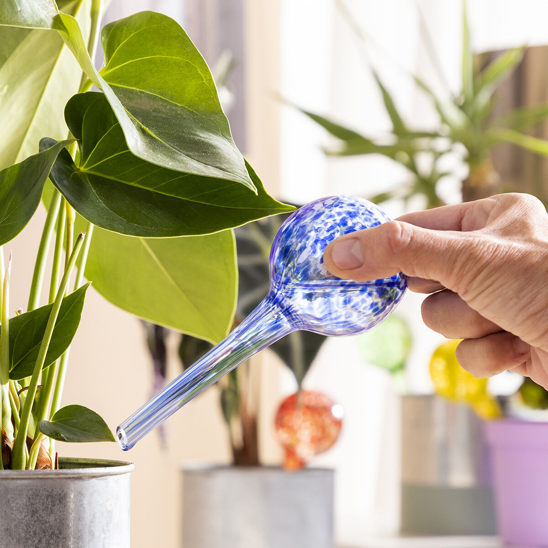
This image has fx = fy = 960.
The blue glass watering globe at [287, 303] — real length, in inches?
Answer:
6.8 in
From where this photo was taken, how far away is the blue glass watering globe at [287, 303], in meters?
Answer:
0.474 m
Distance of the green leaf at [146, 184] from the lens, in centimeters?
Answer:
45.4 cm
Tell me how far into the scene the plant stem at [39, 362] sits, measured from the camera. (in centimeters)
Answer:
45.5 cm
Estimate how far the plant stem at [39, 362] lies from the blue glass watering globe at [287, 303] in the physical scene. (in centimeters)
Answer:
12.3 cm
